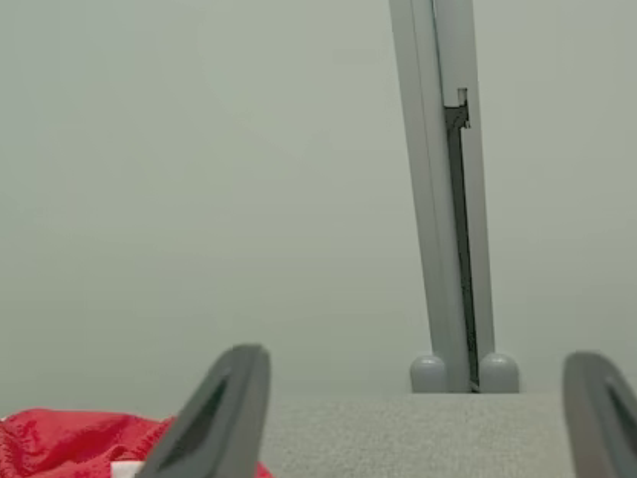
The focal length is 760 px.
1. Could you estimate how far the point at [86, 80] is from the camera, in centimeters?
Depth: 74.4 cm.
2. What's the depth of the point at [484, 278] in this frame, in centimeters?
I'd estimate 69.4 cm.
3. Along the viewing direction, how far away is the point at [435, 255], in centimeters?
70.4 cm.
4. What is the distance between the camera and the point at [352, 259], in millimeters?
I'd say 724 mm.
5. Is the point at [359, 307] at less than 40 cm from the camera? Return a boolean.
False
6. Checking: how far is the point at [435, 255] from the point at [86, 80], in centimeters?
Around 36.0 cm, point to point.
